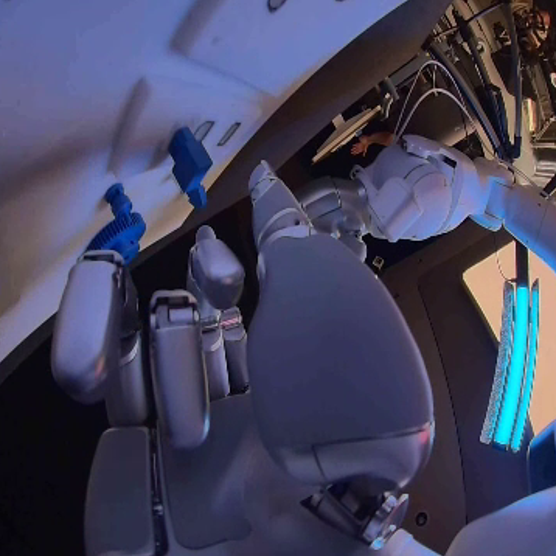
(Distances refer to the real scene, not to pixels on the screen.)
How far apart, point to point, are the spot at pixel [415, 306] and the spot at pixel [243, 165]? -> From the spot at pixel [415, 306] to the spot at pixel [243, 165] it is 2.47m.
What's the range from the camera to the spot at pixel [163, 267]? -> Relative to the camera, the spot at pixel [163, 267] sits at a depth of 0.55m.
I want to know how far the spot at pixel [449, 294] is from the spot at pixel [417, 316]. -> The actual distance between the spot at pixel [449, 294] and the spot at pixel [417, 316] is close to 0.41m.
How far is the spot at pixel [415, 298] located from the spot at pixel [163, 267]? -> The spot at pixel [415, 298] and the spot at pixel [163, 267] sit about 2.57m from each other.
From this vantage point, how far off is the spot at pixel [244, 56]? -> The range from the camera to the spot at pixel [244, 56] is 0.08m.
